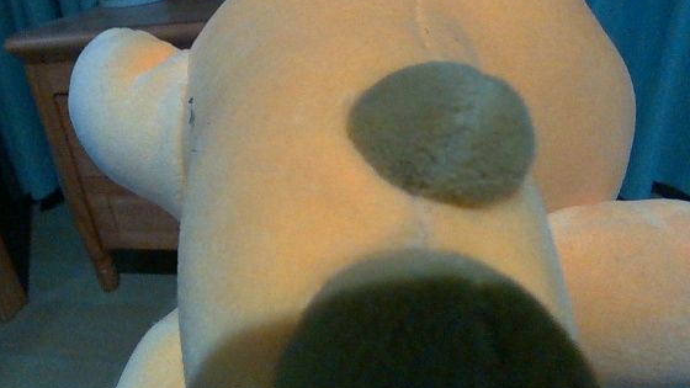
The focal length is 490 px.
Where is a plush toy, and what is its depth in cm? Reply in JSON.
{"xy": [385, 145], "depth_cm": 6.6}
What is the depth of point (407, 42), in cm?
7.9
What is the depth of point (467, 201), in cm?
6.5
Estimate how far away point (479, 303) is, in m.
0.059
